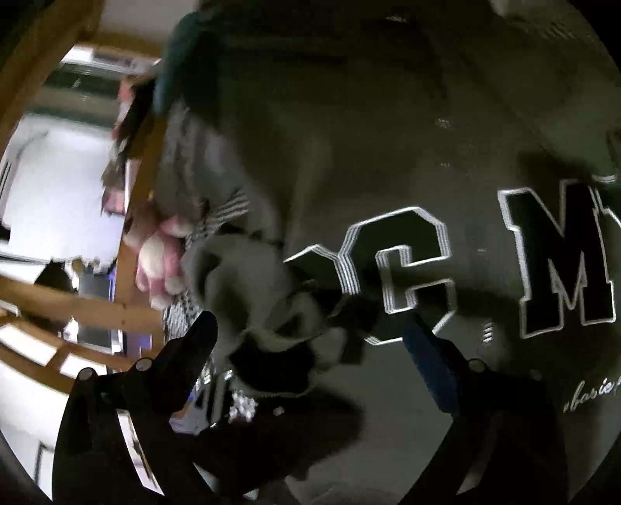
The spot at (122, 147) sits 0.68 m from the camera.
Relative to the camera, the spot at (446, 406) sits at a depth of 0.06 m.
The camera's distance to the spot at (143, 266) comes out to 0.54 m.
